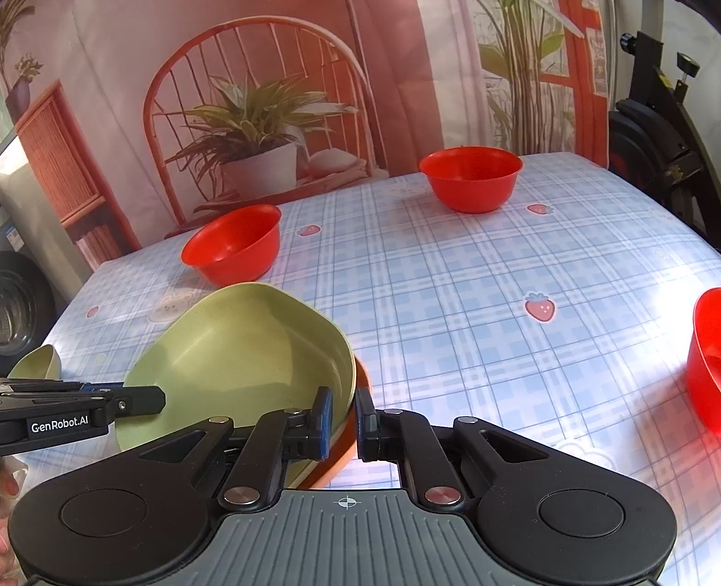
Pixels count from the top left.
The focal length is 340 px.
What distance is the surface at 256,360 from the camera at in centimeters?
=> 19.3
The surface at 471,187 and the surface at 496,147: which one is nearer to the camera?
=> surface at 471,187
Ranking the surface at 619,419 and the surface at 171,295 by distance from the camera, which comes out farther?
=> surface at 171,295
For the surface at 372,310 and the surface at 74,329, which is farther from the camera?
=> surface at 74,329
